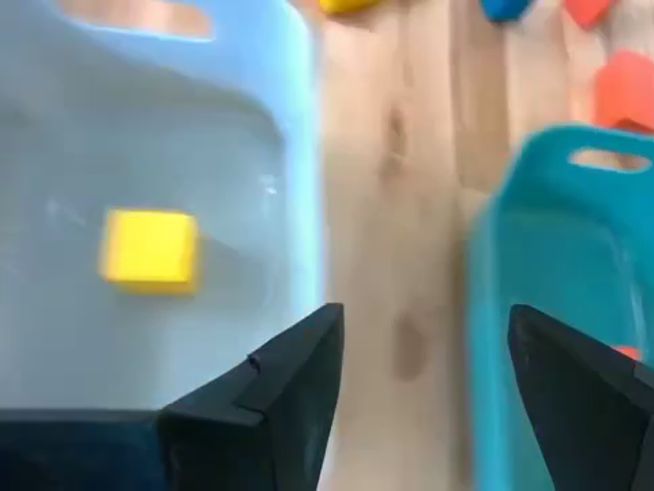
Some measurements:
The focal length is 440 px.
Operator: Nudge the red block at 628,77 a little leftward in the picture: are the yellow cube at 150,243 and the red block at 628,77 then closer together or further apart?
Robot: closer together
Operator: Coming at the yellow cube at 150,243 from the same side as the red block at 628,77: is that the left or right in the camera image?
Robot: right
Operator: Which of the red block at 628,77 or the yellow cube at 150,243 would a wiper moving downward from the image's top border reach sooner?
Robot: the red block
